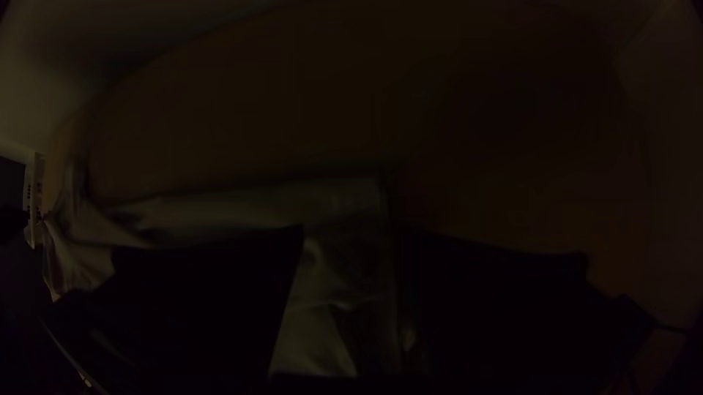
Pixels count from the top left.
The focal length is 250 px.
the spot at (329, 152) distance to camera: 7in.
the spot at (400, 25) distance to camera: 7in.
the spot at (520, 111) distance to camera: 6in.
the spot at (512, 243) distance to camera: 6in.
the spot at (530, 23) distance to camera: 7in.
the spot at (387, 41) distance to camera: 7in.
